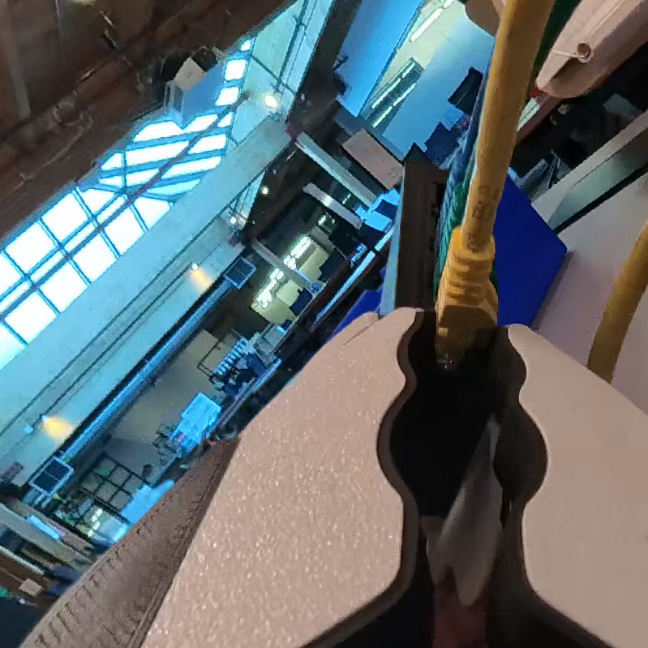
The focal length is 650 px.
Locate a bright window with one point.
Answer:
(65,261)

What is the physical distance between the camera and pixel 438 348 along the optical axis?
0.132m

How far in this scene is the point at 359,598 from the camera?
0.071 meters

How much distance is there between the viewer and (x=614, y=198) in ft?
1.716

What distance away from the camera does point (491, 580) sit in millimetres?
164

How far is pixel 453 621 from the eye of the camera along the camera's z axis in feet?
0.630
